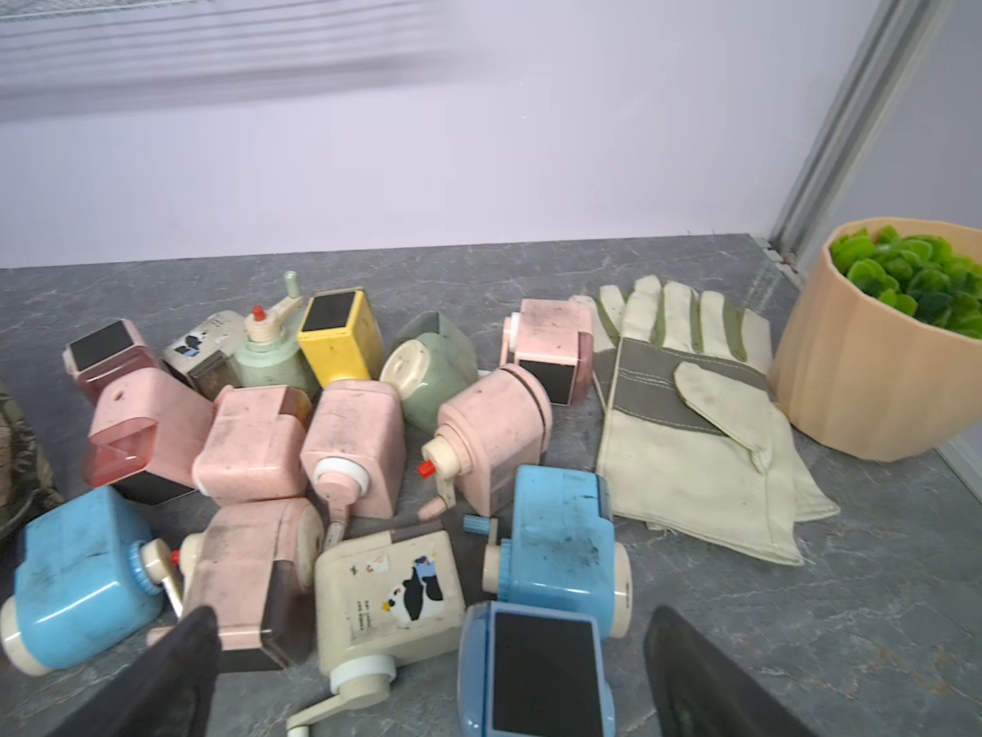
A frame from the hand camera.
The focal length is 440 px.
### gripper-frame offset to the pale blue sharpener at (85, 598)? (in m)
Measured from the fingertips in the gripper's frame, the pale blue sharpener at (85, 598) lies 0.194 m left, 0.124 m down and 0.109 m forward.

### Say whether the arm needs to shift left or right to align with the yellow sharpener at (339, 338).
To grasp the yellow sharpener at (339, 338), the jaws have to slide left.

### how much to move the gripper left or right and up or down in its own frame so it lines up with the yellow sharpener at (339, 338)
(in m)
To center the yellow sharpener at (339, 338) on the tool axis, the gripper moves 0.068 m left and 0.032 m down.

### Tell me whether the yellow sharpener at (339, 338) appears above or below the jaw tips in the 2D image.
In the 2D image, the yellow sharpener at (339, 338) is above the jaw tips.

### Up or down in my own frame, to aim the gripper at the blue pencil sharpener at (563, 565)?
In the tool frame, pointing straight at the blue pencil sharpener at (563, 565) requires the gripper to move down.

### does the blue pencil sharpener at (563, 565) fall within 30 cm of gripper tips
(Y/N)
Y

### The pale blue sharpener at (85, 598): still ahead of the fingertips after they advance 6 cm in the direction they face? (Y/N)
Y

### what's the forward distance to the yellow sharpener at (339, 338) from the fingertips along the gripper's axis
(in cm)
Measured along the approach axis, the fingertips are short of the yellow sharpener at (339, 338) by 25.2 cm.

